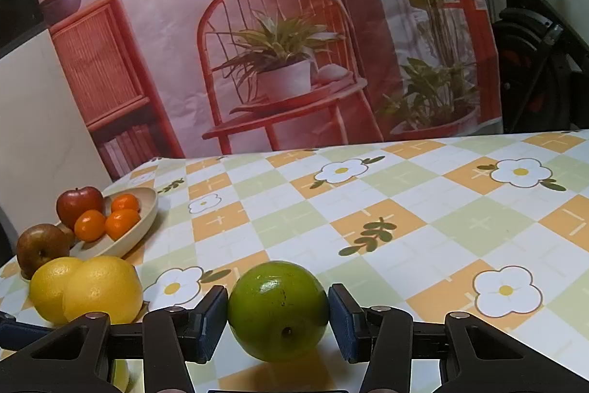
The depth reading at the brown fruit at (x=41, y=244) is thirty-two centimetres.
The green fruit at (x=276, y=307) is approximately four centimetres in width.
